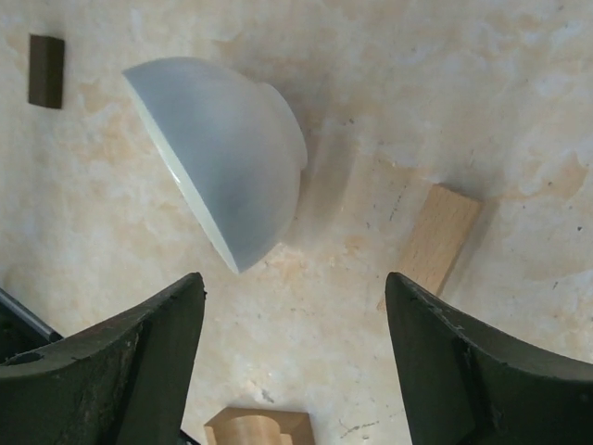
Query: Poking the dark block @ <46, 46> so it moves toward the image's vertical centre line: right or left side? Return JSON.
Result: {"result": "left"}
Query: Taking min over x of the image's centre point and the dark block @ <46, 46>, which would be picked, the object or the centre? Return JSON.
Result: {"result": "the object"}
